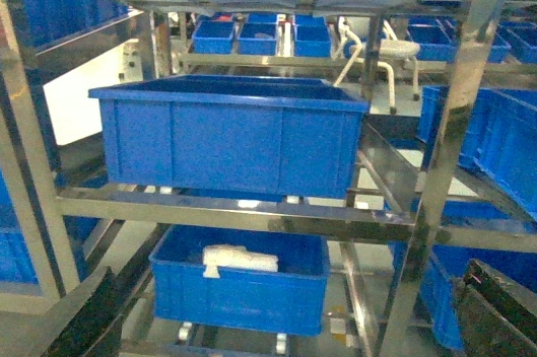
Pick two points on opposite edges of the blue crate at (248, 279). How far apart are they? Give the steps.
Actual size: about 40.0 cm
Opposite edges: (153, 270), (325, 287)
Size in pixels = sqrt((325 - 153)^2 + (287 - 270)^2) = 173 px
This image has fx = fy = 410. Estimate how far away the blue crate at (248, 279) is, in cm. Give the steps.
Depth = focal length * actual size / size in pixels = 410 * 40.0 / 173 = 94.8 cm
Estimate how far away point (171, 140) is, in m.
0.71
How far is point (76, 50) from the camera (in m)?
0.90
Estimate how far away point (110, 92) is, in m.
0.70
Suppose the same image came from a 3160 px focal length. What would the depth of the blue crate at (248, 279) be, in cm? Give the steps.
Depth = focal length * actual size / size in pixels = 3160 * 40.0 / 173 = 730.6 cm
